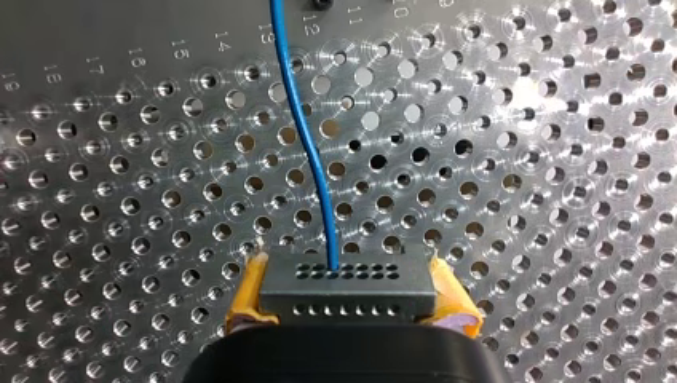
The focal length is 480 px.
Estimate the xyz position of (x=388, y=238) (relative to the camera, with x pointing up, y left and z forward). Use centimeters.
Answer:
(-1.7, -2.4, 23.7)

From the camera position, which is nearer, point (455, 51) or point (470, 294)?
point (455, 51)

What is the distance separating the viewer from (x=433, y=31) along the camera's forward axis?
0.214 meters

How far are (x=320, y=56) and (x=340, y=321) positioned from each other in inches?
5.54

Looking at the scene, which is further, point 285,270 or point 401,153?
point 401,153

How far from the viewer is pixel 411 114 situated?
0.222m

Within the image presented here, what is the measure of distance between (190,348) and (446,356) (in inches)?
7.70

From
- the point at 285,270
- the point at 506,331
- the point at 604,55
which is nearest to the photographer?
the point at 285,270

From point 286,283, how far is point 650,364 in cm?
22.2

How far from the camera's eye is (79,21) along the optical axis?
8.45 inches

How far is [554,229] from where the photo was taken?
230mm

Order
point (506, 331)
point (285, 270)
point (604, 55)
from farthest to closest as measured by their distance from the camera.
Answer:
1. point (506, 331)
2. point (604, 55)
3. point (285, 270)

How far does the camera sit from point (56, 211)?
23.2 cm

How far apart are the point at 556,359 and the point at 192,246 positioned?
190mm

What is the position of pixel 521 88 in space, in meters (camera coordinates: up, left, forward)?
(0.053, -0.082, 0.218)

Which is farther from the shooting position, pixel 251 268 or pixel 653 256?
pixel 653 256

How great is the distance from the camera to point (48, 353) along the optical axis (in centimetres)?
24.6

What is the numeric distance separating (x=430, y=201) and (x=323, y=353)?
0.526 feet

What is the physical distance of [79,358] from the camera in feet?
0.807

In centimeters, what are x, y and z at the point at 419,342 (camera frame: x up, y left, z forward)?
(-2.3, -1.3, 8.1)

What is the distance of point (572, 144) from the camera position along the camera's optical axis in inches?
8.78

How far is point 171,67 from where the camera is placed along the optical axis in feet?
0.716

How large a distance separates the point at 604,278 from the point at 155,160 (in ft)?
0.731
